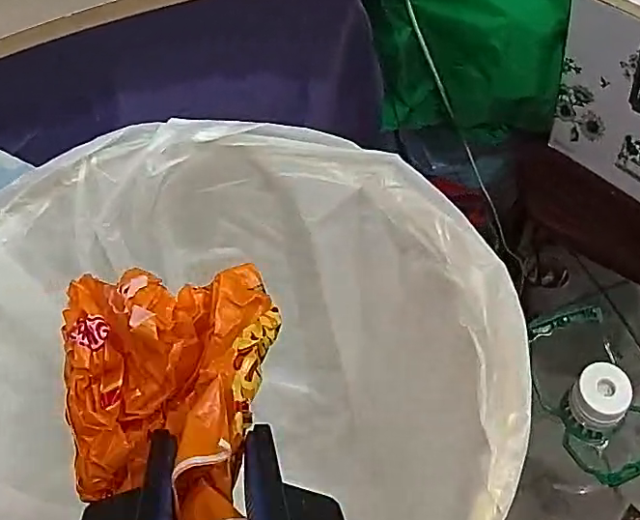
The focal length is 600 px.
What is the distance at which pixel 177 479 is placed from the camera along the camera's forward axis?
0.329ft

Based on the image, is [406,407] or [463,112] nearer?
[406,407]

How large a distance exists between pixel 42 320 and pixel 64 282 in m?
0.02

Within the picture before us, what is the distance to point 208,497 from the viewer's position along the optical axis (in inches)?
4.05

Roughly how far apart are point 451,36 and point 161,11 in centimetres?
30.6

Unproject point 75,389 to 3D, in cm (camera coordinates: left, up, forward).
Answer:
(5.3, -2.8, 12.0)

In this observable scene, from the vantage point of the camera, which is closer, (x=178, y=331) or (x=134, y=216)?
(x=178, y=331)

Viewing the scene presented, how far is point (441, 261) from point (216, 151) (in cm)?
11.1

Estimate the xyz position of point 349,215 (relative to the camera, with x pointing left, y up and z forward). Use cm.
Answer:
(-1.3, 1.9, 25.0)

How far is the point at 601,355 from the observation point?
565 mm

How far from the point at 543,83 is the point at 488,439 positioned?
1.901 feet

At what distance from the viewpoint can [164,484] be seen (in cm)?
9.3

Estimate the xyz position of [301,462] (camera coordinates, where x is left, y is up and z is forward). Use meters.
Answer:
(0.009, -0.127, 0.365)

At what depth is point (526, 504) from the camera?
0.61m

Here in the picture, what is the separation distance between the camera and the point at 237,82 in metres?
0.60

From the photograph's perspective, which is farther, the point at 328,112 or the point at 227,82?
the point at 328,112

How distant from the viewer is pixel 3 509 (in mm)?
229

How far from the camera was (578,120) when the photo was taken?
2.146 feet

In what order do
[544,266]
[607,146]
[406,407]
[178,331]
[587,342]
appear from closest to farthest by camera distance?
1. [178,331]
2. [406,407]
3. [587,342]
4. [607,146]
5. [544,266]

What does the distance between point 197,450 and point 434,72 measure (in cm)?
61.9

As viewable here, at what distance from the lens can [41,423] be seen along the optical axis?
11.45 inches

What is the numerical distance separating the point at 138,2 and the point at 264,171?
24.5 centimetres

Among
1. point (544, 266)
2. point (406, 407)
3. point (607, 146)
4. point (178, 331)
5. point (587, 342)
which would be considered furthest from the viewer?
point (544, 266)
